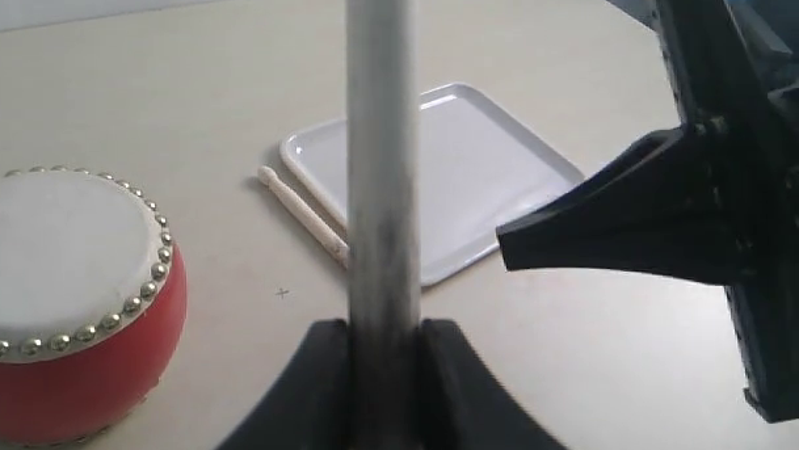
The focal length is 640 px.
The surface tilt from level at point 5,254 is 0°.
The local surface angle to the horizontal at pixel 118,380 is 87°.
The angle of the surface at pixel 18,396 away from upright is 9°.
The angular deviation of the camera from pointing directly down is 46°.
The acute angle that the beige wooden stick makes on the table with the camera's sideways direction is 45°.
